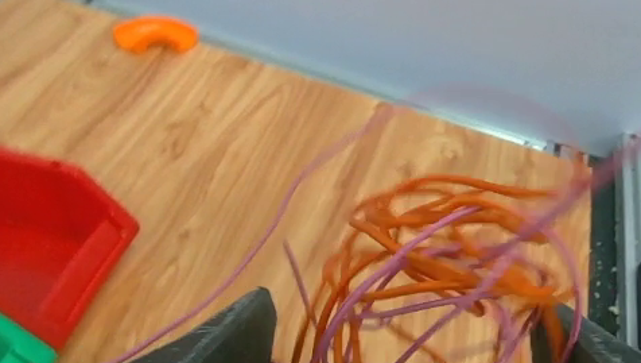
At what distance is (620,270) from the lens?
0.554 metres

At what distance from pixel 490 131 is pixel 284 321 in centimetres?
37.7

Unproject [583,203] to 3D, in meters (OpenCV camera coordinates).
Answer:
(0.289, 0.022, 0.607)

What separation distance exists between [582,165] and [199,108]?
1.455 feet

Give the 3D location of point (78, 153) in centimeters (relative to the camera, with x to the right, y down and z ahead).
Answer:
(-22.2, -2.4, 58.4)

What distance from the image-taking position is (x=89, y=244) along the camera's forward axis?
458 millimetres

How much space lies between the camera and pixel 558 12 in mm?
634

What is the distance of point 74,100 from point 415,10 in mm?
380

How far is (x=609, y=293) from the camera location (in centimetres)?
53.9

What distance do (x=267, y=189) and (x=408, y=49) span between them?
0.279 m

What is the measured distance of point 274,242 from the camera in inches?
20.93

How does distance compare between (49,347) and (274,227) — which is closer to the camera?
(49,347)

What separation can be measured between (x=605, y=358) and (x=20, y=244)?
50.4cm

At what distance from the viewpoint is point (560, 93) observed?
69.4 centimetres

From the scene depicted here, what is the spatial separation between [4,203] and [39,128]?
11.9 cm

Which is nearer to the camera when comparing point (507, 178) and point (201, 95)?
point (507, 178)

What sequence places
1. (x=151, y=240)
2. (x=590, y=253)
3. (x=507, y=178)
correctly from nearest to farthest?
(x=151, y=240), (x=590, y=253), (x=507, y=178)

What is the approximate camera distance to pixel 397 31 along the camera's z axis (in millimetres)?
719

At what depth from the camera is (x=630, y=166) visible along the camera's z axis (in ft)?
2.143

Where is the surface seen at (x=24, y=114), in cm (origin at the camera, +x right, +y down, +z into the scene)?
(-28.1, -6.3, 61.4)

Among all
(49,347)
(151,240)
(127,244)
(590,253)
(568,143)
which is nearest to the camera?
(49,347)

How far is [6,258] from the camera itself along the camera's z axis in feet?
1.626

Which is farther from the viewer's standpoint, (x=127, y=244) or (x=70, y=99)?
(x=70, y=99)
